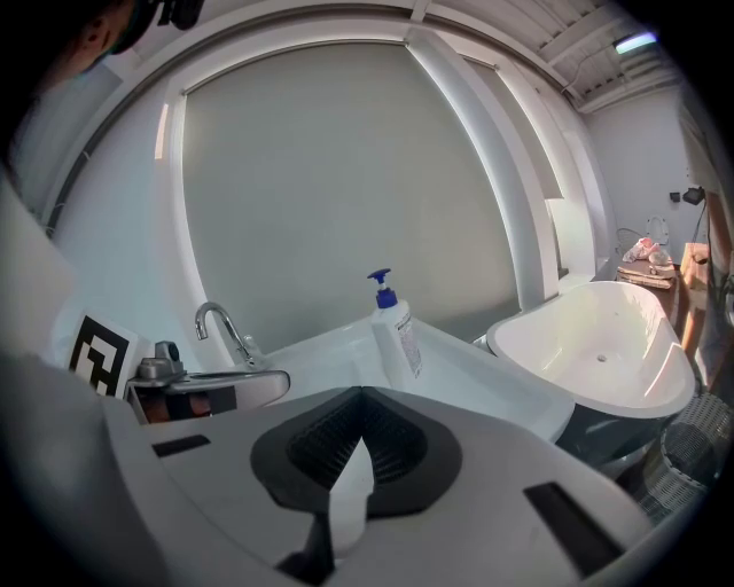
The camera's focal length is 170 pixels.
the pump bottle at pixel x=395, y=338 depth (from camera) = 0.23 m
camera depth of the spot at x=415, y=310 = 0.73 m
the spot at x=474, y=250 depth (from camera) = 0.76 m
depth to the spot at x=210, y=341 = 0.57 m
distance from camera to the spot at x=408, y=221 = 0.69 m
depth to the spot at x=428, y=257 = 0.72 m
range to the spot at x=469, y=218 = 0.74 m
